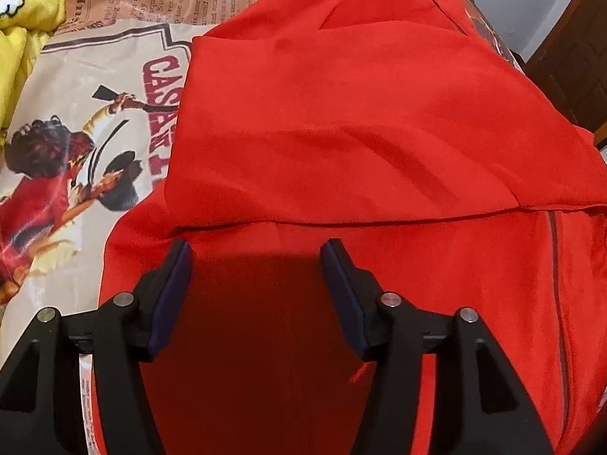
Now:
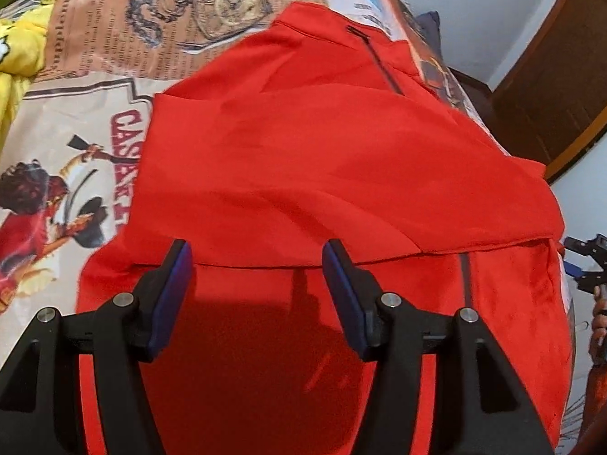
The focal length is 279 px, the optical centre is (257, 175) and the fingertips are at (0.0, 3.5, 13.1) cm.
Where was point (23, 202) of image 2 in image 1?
[39, 164]
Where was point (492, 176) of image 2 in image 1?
[561, 135]
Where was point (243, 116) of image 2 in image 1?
[300, 54]
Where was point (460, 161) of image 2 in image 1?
[534, 113]
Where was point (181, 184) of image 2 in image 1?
[237, 125]
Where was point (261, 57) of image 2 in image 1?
out of view
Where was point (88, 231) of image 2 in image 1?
[117, 191]
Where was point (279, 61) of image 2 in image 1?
[334, 1]
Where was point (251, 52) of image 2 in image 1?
out of view
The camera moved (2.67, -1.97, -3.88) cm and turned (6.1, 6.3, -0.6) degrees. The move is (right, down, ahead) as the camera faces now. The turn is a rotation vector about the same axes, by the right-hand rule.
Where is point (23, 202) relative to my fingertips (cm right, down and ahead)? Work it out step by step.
Match in image 1: (39, 164)
Lens distortion: too large to triangulate
Estimated depth ~ 20.3 cm
Right of the camera ~ -23.3 cm
Down from the camera ~ 2.8 cm
From the fingertips = (right, down, depth) - fingertips = (-23.3, 2.8, 20.3) - (0.0, 3.5, 13.1) = (-23.3, -0.7, 7.2) cm
Is that point where the fingertips would close? no
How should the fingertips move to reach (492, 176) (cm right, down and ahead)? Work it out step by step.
Match in image 1: (561, 135)
Lens distortion: too large to triangulate
Estimated depth ~ 21.9 cm
Right of the camera ~ 25.0 cm
Down from the camera ~ 0.2 cm
From the fingertips = (right, down, depth) - fingertips = (25.0, 0.2, 21.9) - (0.0, 3.5, 13.1) = (25.0, -3.3, 8.8) cm
Is that point where the fingertips would close? no
